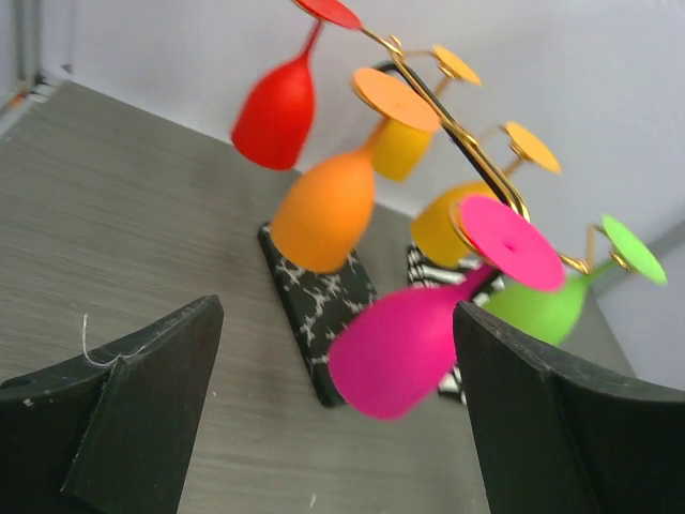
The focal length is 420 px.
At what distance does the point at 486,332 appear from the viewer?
0.375ft

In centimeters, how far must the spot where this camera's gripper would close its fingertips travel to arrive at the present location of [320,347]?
34.8

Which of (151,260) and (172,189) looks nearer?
(151,260)

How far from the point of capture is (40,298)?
0.391 metres

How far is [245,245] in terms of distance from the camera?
55.5 cm

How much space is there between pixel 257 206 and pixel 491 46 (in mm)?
416

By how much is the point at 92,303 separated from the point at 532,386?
1.422 ft

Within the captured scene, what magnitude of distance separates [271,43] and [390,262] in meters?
0.370

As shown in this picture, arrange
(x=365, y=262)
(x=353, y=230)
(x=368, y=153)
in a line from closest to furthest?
(x=368, y=153) < (x=353, y=230) < (x=365, y=262)

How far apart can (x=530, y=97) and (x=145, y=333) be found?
721 mm

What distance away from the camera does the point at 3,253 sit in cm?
40.1

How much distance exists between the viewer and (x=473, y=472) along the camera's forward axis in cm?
49.6

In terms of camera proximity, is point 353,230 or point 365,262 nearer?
point 353,230

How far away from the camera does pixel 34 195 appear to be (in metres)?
0.456

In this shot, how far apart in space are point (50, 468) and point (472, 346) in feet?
0.344

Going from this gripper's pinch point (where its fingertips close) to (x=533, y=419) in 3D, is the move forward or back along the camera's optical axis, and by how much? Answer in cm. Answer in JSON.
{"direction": "back", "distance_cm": 6.2}

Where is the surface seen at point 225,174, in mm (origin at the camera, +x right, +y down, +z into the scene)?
(-176, -127, 627)

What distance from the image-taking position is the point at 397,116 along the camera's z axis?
29.7cm

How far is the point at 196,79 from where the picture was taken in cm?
62.6

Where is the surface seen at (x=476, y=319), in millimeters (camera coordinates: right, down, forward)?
(39, 18, 123)

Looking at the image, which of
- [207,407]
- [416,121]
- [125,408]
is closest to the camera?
[125,408]

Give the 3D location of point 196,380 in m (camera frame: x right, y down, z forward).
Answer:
(-0.043, 0.036, 0.124)

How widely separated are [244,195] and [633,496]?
0.601m

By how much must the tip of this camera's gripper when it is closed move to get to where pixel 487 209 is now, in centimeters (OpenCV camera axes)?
(9.0, -4.7, 10.6)

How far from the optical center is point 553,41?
0.607 m

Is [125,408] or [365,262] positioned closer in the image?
[125,408]

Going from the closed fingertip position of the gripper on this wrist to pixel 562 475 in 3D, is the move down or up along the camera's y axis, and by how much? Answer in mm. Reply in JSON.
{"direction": "down", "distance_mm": 23}
